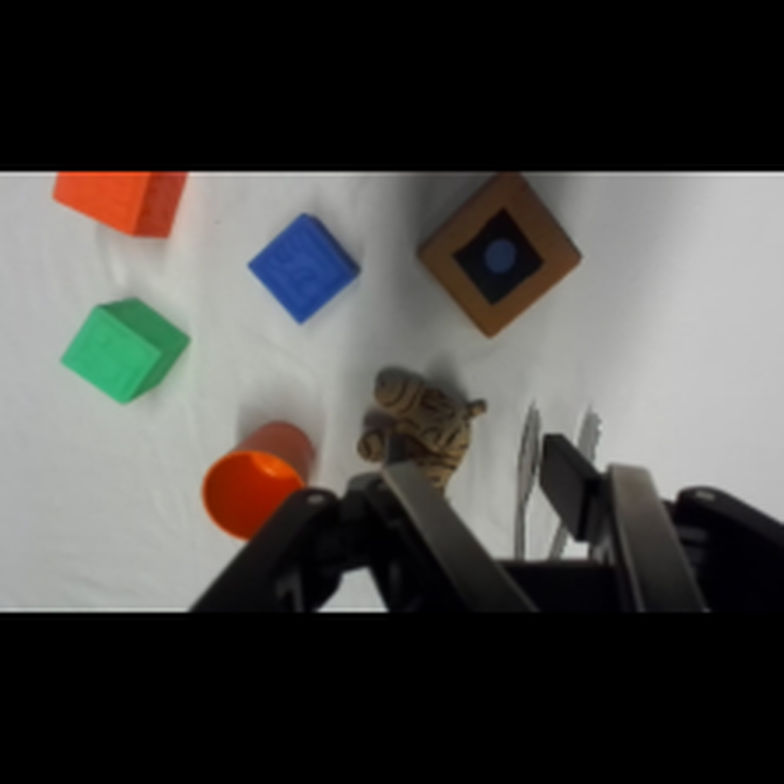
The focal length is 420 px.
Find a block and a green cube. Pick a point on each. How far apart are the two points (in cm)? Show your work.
Block: pixel (498, 253), depth ≈ 31.3 cm
Green cube: pixel (127, 348), depth ≈ 32.2 cm
Difference across the image ≈ 28.8 cm
Depth difference = 32.2 − 31.3 = 0.9 cm
Total distance = √(difference across the image² + depth difference²) = √(28.8² + 0.9²) = 28.8 cm
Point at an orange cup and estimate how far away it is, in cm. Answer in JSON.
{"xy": [250, 484], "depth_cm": 38.2}
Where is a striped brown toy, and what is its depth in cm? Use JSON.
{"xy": [435, 425], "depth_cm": 32.4}
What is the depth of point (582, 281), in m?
0.35
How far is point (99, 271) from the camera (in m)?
0.35
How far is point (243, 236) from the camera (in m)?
0.34
